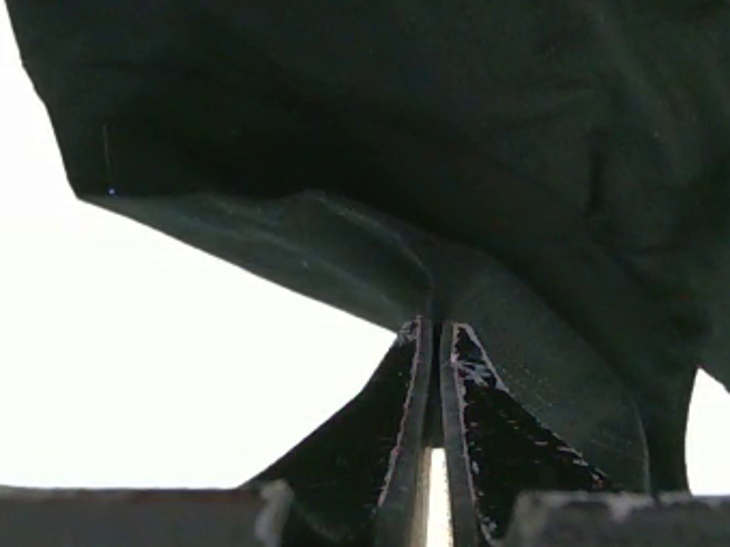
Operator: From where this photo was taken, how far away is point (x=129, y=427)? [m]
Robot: Close to 0.280 m.
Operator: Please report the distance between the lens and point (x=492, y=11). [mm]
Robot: Its depth is about 240 mm.
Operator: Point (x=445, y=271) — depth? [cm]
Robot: Its depth is about 26.3 cm.
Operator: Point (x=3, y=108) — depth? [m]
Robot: Its depth is about 0.242 m.
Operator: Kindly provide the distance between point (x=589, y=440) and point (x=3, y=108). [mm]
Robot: 207 mm or so.
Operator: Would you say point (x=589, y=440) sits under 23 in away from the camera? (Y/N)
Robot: Y
